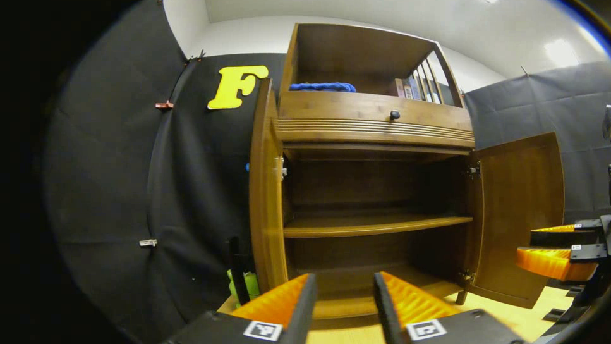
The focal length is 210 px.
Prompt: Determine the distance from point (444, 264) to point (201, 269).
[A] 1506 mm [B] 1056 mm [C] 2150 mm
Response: B

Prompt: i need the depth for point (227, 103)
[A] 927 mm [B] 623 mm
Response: A

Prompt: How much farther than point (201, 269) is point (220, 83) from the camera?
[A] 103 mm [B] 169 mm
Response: B

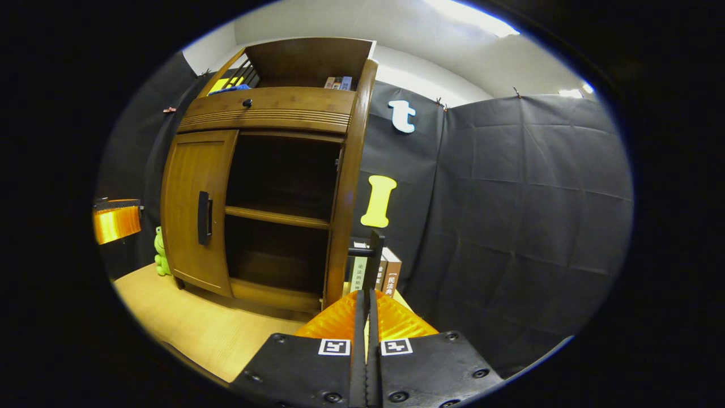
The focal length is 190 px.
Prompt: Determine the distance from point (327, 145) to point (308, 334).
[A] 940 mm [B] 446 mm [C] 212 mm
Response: B

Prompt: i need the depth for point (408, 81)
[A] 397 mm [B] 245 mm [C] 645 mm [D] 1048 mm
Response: D

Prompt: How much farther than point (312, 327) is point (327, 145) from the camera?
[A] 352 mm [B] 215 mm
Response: A

